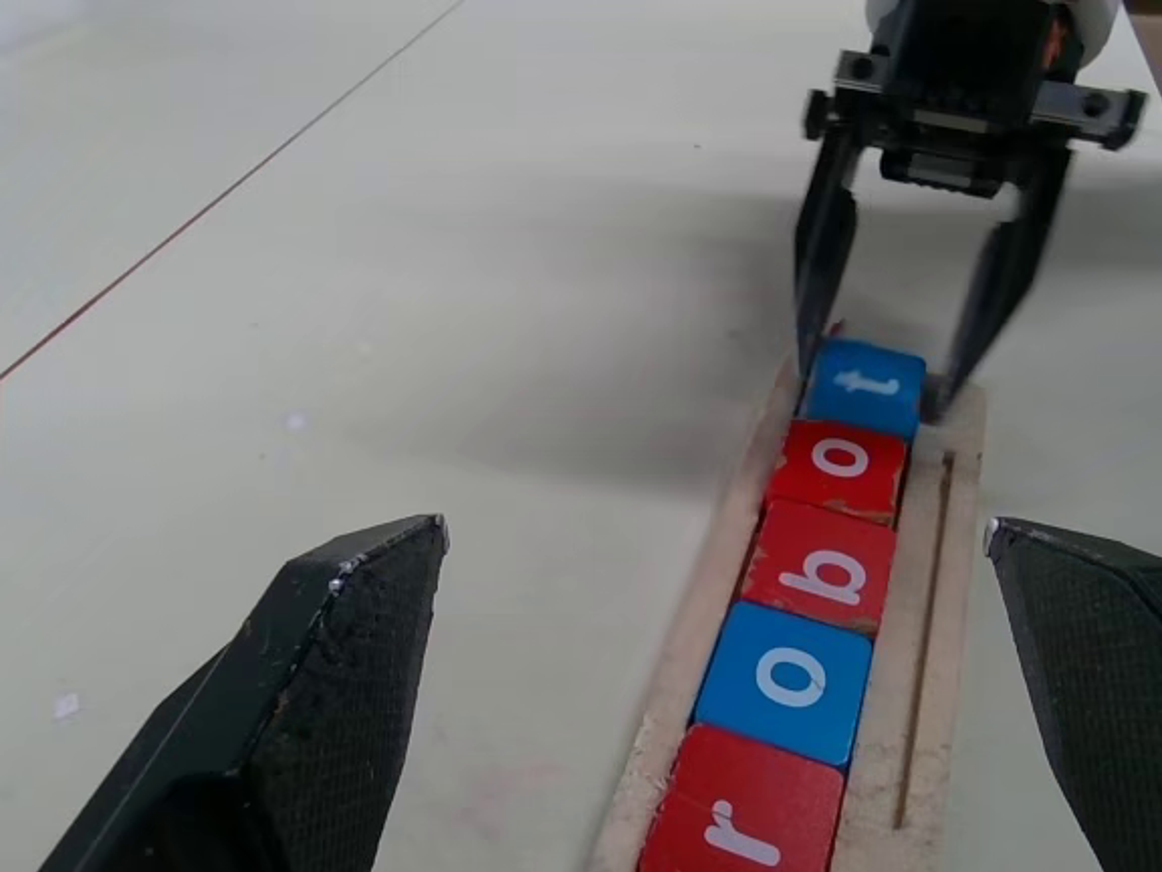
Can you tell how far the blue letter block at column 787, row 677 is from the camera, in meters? 0.165 m
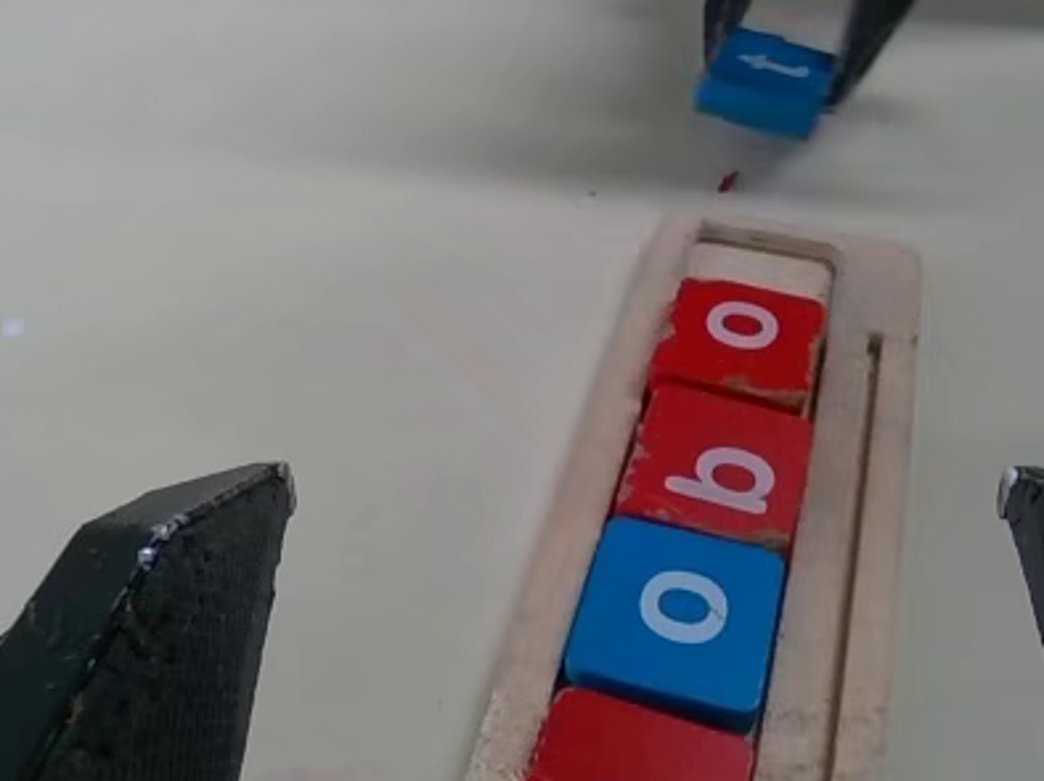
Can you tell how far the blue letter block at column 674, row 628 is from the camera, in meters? 0.169 m
